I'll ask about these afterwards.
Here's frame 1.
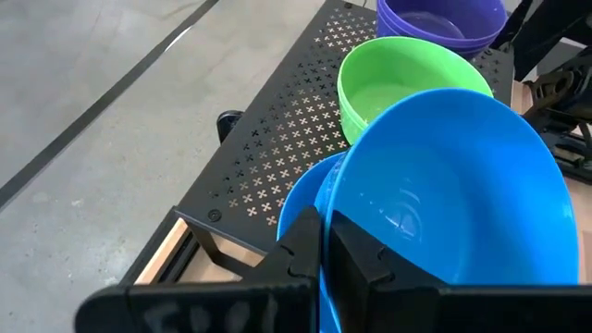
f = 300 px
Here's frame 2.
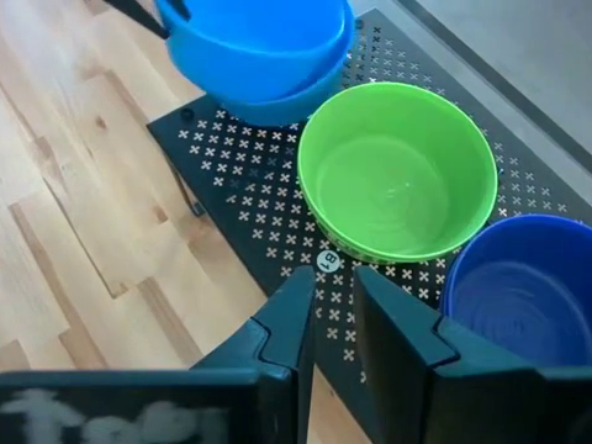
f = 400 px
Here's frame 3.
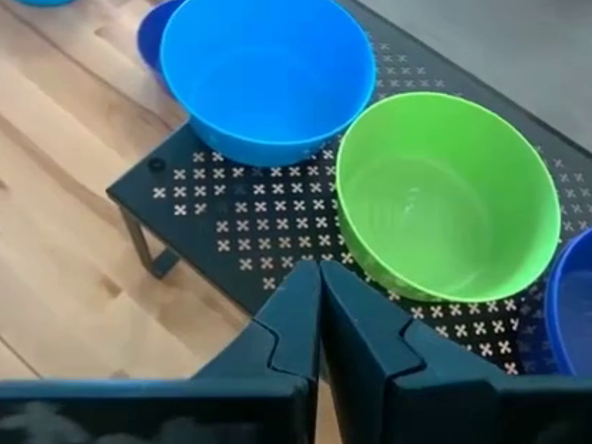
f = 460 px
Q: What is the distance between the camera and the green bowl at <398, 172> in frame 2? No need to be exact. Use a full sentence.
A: The green bowl at <398, 172> in frame 2 lies at roughly 285 mm from the camera.
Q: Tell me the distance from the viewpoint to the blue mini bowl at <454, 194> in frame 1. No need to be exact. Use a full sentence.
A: The camera's distance to the blue mini bowl at <454, 194> in frame 1 comes out to 162 mm.
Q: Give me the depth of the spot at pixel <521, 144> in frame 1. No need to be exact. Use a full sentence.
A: Looking through the camera, the spot at pixel <521, 144> in frame 1 is about 143 mm away.
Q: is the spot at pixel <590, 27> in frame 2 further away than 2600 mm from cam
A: No
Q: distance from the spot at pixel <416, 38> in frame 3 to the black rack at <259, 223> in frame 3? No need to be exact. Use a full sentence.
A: Measured point to point, the spot at pixel <416, 38> in frame 3 and the black rack at <259, 223> in frame 3 are 1742 mm apart.
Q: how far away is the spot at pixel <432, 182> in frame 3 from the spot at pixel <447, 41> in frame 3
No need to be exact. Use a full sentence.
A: The straight-line distance between the spot at pixel <447, 41> in frame 3 and the spot at pixel <432, 182> in frame 3 is 1728 mm.
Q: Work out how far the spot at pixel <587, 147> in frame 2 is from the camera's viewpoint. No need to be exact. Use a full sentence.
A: The spot at pixel <587, 147> in frame 2 appears at a camera distance of 1556 mm.
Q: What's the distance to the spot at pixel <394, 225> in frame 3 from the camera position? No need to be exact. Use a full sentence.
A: The range from the camera to the spot at pixel <394, 225> in frame 3 is 273 mm.
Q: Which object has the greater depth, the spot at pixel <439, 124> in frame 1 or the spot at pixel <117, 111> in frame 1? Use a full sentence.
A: Comparing the spot at pixel <117, 111> in frame 1 and the spot at pixel <439, 124> in frame 1, the more distant object is the spot at pixel <117, 111> in frame 1.
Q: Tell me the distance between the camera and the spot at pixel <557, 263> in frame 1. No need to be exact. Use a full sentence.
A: In camera coordinates, the spot at pixel <557, 263> in frame 1 has a depth of 137 mm.
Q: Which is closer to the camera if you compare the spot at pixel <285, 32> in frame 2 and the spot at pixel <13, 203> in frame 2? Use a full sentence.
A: Of the spot at pixel <285, 32> in frame 2 and the spot at pixel <13, 203> in frame 2, the camera is closer to the spot at pixel <285, 32> in frame 2.
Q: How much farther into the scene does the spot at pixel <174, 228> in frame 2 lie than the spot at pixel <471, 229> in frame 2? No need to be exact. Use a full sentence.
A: The additional distance from the camera to the spot at pixel <174, 228> in frame 2, beyond the spot at pixel <471, 229> in frame 2, is 205 mm.
